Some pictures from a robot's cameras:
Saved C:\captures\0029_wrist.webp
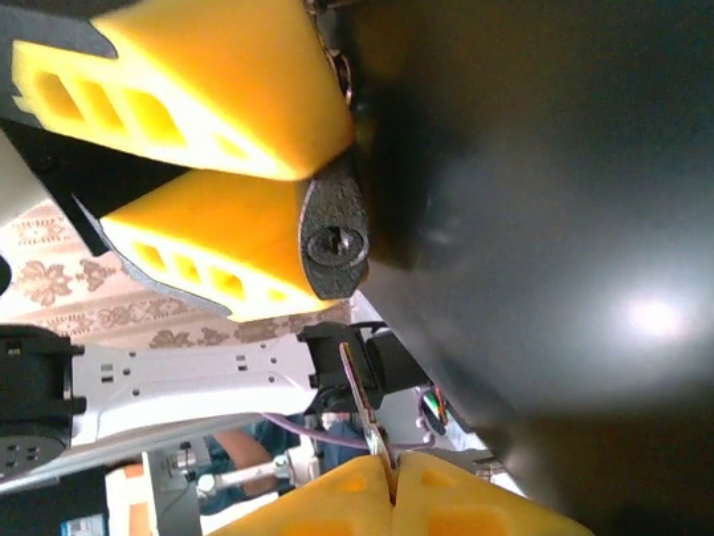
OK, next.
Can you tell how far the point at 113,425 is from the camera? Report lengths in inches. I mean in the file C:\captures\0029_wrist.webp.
~16.1 inches
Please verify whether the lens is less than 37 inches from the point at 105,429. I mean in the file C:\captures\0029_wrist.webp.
yes
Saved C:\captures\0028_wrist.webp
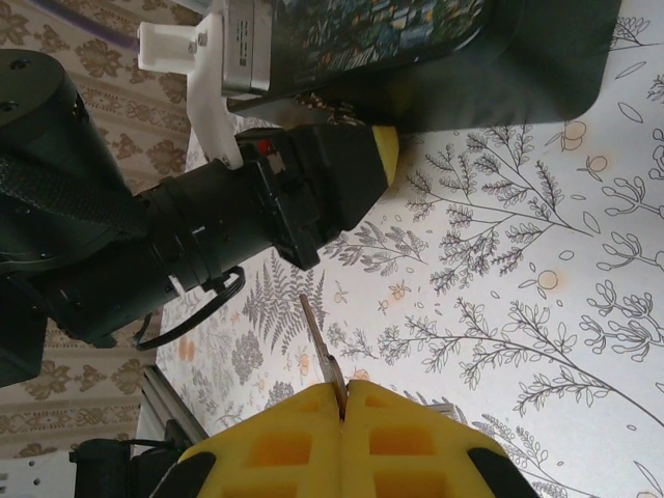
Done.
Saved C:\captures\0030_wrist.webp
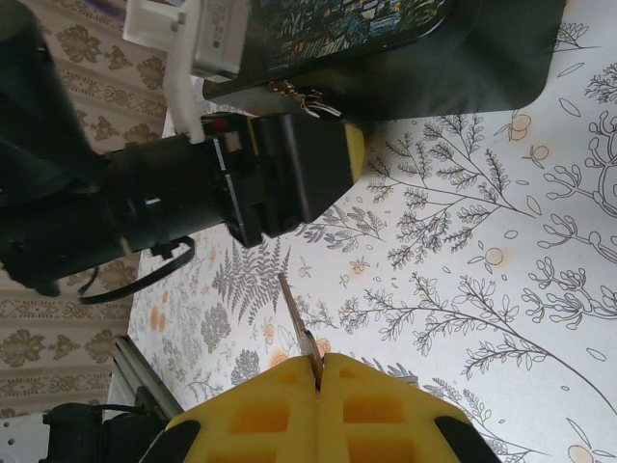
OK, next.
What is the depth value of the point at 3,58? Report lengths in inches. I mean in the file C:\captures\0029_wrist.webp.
~3.9 inches
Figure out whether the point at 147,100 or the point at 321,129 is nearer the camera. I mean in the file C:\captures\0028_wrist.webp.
the point at 321,129
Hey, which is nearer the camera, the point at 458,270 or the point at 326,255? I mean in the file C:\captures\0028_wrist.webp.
the point at 458,270
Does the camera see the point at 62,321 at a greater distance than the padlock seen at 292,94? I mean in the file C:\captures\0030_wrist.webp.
yes
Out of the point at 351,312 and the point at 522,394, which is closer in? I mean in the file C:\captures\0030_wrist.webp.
the point at 522,394
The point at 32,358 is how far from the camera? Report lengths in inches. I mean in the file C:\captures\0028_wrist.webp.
~7.0 inches
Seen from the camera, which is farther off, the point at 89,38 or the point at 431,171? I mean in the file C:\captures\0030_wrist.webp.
the point at 89,38
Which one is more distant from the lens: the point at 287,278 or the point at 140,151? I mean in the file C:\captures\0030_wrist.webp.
the point at 287,278
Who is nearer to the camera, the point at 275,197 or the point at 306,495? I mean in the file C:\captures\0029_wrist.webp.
the point at 306,495
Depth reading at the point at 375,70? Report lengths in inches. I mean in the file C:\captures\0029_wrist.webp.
~3.9 inches
